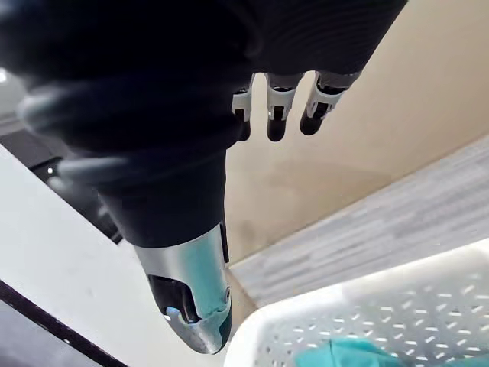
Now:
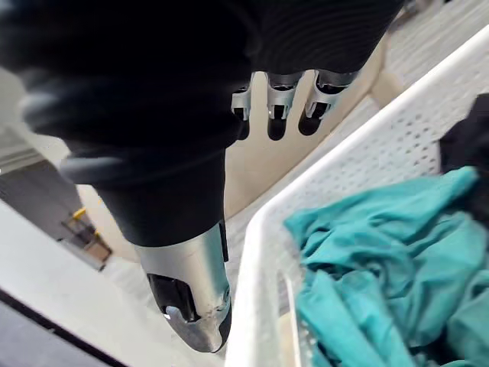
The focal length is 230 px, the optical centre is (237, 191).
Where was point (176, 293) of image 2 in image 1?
on the gripper
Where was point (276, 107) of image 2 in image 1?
on the gripper
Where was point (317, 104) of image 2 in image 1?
on the gripper
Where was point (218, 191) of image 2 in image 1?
on the gripper
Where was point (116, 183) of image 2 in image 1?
on the gripper
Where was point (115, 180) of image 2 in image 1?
on the gripper
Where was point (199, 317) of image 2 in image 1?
on the gripper
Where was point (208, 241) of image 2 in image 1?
on the gripper
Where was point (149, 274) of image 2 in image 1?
on the gripper
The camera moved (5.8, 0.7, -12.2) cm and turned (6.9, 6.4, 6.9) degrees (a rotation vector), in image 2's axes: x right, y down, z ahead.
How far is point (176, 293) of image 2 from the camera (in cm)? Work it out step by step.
Match in image 1: it moves with the camera, so can't triangulate
Depth ≈ 6.7 cm
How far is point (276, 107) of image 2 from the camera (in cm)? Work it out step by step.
Match in image 1: it moves with the camera, so can't triangulate
Depth ≈ 15.5 cm
